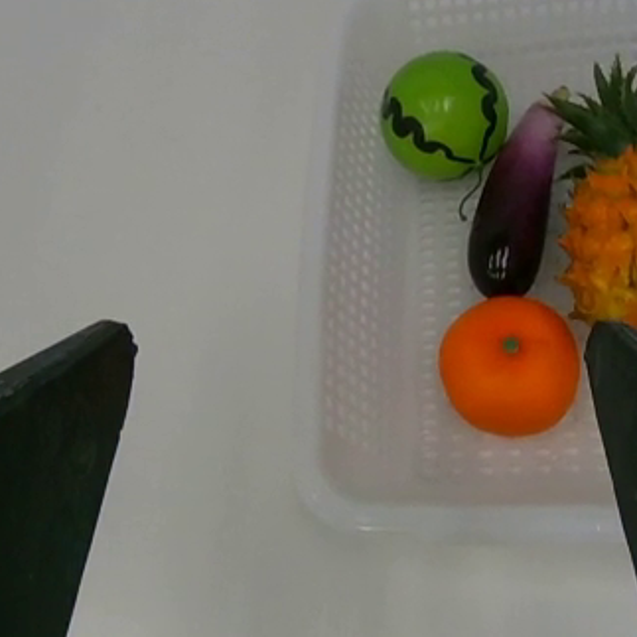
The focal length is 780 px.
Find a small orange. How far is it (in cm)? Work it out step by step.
Pixel: (509, 369)
Opposite edges: (508, 296), (508, 434)
Span in the image = 434 - 296 = 138 px
True span ≈ 7.4 cm
Distance = focal length × true span / span in the image = 780 × 7.4 / 138 = 41.8 cm
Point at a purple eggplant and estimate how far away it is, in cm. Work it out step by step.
Pixel: (509, 221)
Opposite edges: (482, 193), (548, 204)
Span in the image = √((548 - 482)² + (204 - 193)²) = 67 px
True span ≈ 4.0 cm
Distance = focal length × true span / span in the image = 780 × 4.0 / 67 = 46.6 cm
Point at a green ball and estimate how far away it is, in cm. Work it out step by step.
Pixel: (444, 103)
Opposite edges: (381, 115), (507, 115)
Span in the image = 507 - 381 = 126 px
True span ≈ 7.9 cm
Distance = focal length × true span / span in the image = 780 × 7.9 / 126 = 48.9 cm
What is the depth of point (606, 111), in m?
0.47
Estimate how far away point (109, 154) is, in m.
0.61
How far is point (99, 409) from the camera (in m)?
0.13
